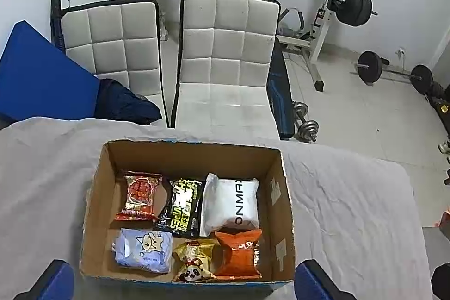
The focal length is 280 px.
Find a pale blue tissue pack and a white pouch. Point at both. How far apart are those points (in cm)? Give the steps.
Pale blue tissue pack: at (145, 251), depth ~ 48.4 cm
White pouch: at (233, 204), depth ~ 50.5 cm
Difference across the image ~ 17.6 cm
Depth difference = 50.5 - 48.4 = 2.1 cm
Straight-line distance = sqrt(difference across the image**2 + depth difference**2) = sqrt(17.6**2 + 2.1**2) = 17.7 cm
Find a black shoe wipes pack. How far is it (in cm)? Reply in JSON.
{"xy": [184, 208], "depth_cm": 55.3}
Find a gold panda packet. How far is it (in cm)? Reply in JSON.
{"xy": [196, 260], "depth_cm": 46.6}
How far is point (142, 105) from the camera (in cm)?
107.8
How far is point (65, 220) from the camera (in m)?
0.54
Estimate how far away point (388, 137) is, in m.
1.73
